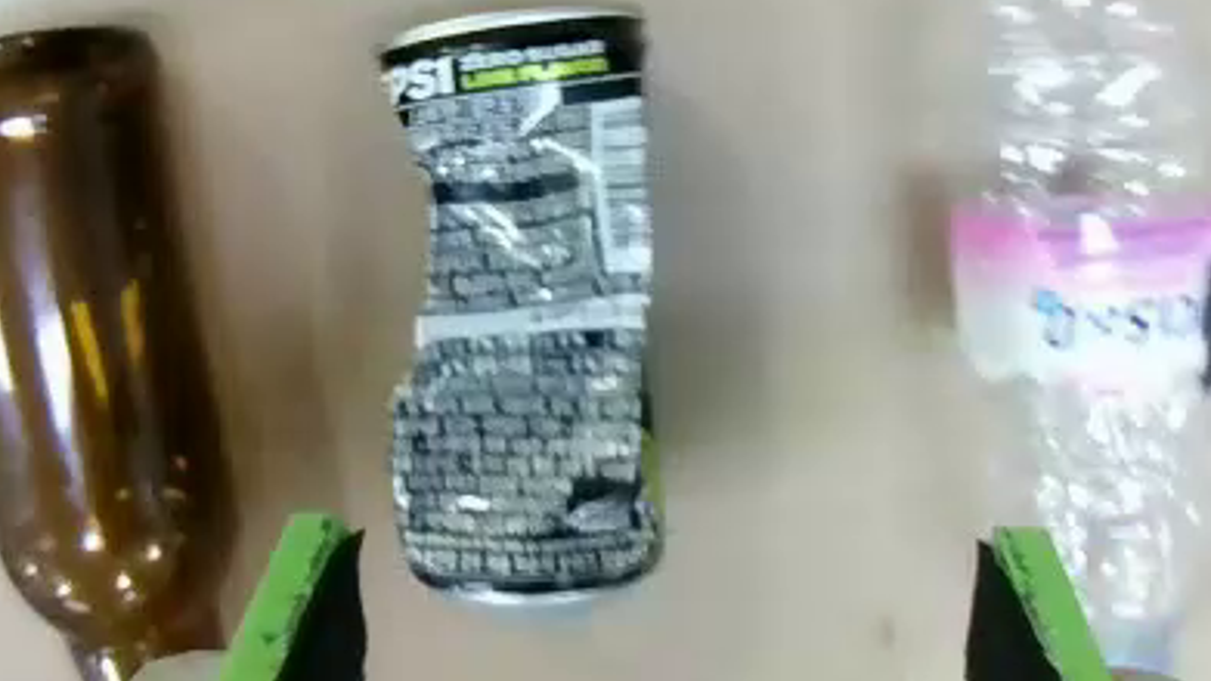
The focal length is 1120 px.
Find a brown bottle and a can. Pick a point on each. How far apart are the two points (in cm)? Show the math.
Brown bottle: pixel (78, 360), depth ~ 19.5 cm
Can: pixel (524, 493), depth ~ 20.1 cm
Difference in the image plane ~ 8.7 cm
Depth difference = 20.1 - 19.5 = 0.6 cm
Distance = sqrt(difference in the image plane**2 + depth difference**2) = sqrt(8.7**2 + 0.6**2) = 8.7 cm
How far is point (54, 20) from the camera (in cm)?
23.6
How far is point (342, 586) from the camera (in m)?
0.13
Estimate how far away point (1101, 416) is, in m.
0.19
